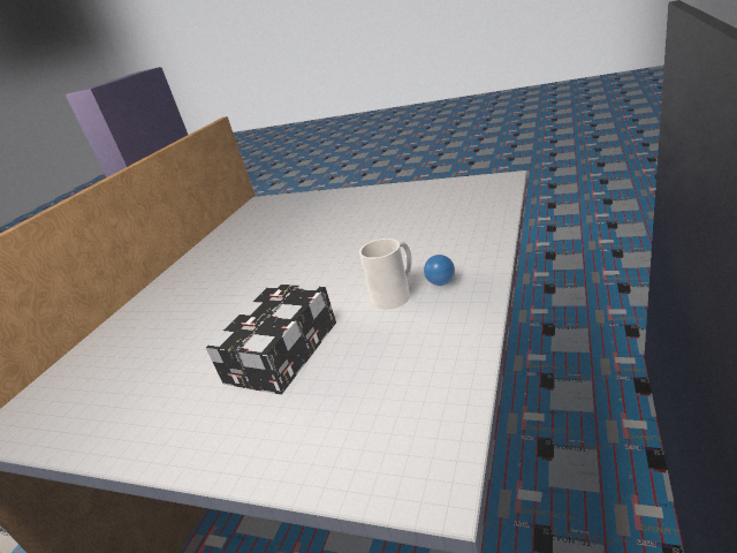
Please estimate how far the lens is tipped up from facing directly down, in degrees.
61
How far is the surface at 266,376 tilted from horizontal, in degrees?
90
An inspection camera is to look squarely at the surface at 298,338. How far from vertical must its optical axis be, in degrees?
90
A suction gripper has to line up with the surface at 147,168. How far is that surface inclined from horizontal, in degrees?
90
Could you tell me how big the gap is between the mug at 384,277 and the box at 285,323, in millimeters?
75
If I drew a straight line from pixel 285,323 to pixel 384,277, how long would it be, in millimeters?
189
